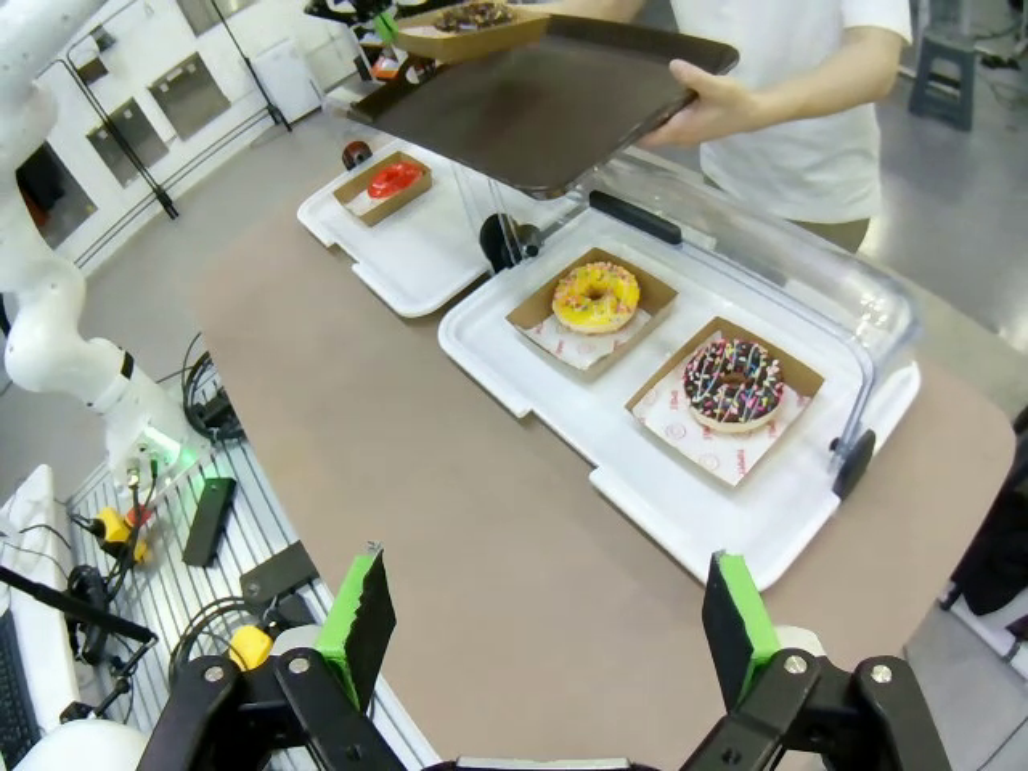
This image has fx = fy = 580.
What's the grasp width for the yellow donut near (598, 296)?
Something like 3.5 in.
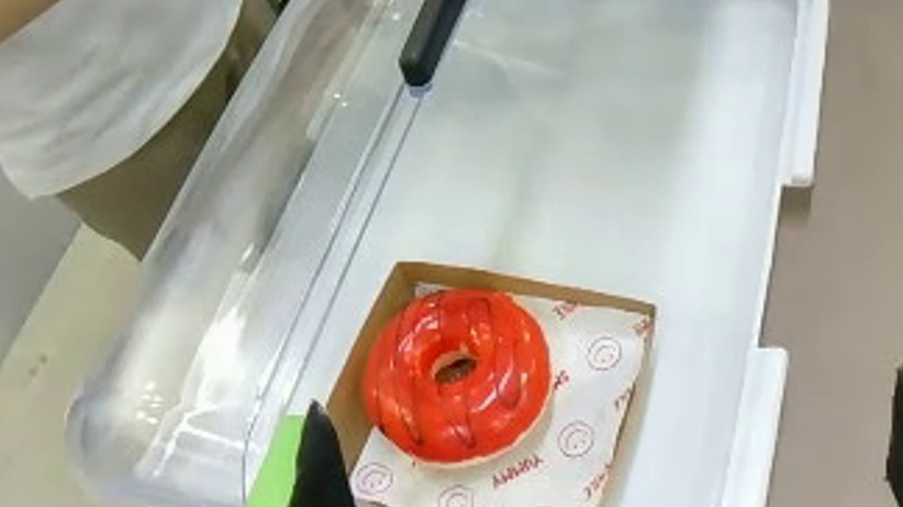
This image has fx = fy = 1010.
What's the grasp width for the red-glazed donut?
Something like 3.5 in.
